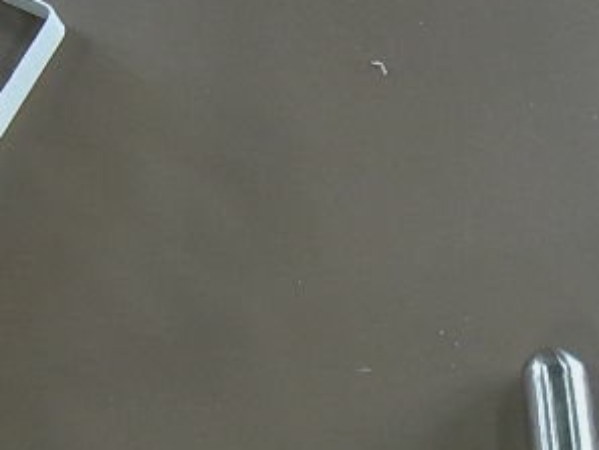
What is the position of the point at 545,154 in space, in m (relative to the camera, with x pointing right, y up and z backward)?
(0.097, 0.028, -0.364)

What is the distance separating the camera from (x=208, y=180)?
0.37 metres

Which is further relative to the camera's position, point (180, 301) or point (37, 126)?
point (37, 126)

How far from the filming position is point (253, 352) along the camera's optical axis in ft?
1.15

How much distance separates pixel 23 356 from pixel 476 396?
16.7 cm

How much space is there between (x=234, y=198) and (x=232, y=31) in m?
0.07

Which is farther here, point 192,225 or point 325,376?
point 192,225

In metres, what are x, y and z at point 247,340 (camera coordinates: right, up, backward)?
(-0.019, -0.043, -0.352)

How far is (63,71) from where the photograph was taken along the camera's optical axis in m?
0.39

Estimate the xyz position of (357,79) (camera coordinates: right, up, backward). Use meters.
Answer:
(0.024, 0.059, -0.381)

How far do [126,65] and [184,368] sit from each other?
0.415 ft

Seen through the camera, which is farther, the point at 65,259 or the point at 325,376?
the point at 65,259

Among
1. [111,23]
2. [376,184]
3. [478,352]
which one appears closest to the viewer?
[478,352]

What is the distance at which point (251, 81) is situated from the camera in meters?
0.39

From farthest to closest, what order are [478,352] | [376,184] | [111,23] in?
[111,23] > [376,184] > [478,352]

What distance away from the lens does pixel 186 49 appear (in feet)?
1.29

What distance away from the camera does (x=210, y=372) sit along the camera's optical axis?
0.35 meters

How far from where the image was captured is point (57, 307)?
362 millimetres

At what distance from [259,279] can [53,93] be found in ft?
0.37

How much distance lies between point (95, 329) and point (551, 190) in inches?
7.11

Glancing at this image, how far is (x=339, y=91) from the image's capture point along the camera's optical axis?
38.0 centimetres

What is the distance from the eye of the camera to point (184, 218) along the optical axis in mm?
369

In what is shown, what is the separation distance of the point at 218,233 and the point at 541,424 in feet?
0.46
